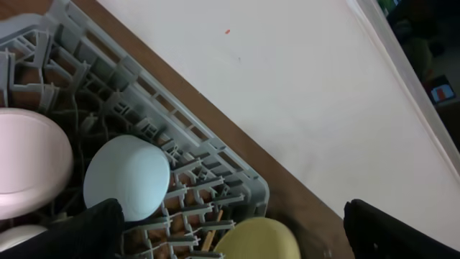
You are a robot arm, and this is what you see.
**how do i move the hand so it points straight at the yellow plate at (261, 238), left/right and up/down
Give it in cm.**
right: 4.9, then down: 25.4

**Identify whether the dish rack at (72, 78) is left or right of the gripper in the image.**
left

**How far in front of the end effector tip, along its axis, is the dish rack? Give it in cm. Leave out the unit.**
27.8

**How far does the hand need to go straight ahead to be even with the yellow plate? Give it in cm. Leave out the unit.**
19.3

